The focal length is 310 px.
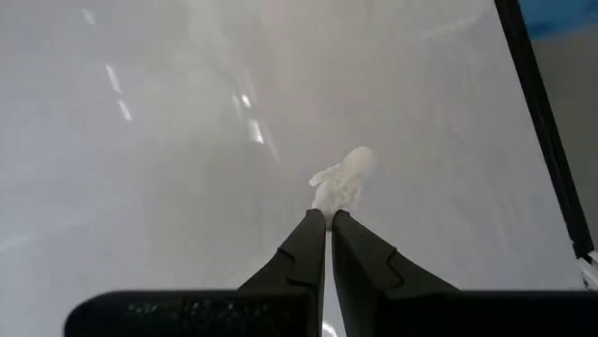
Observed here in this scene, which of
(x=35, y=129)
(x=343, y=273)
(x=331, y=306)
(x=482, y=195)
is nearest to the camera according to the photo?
(x=343, y=273)

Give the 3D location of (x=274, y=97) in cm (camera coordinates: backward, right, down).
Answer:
(-16.3, -1.3, -3.7)

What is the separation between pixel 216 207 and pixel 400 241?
0.105 metres

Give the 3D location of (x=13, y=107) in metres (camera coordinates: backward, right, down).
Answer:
(-0.139, -0.128, -0.027)

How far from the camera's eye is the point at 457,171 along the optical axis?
0.613 ft

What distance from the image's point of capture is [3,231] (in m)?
0.139

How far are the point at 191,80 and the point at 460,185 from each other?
164 mm

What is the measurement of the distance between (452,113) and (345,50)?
0.075 m

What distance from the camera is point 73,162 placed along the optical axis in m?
0.144

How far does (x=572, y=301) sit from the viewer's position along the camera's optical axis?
0.116 ft

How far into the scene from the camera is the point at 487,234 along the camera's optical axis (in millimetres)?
192

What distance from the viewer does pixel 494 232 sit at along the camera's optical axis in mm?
193

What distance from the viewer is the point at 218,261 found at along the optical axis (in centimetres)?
15.9

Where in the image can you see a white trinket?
(340, 179)

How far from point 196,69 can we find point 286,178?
7.1cm

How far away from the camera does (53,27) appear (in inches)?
5.57

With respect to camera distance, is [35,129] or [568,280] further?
[568,280]

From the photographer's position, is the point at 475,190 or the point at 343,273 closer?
the point at 343,273
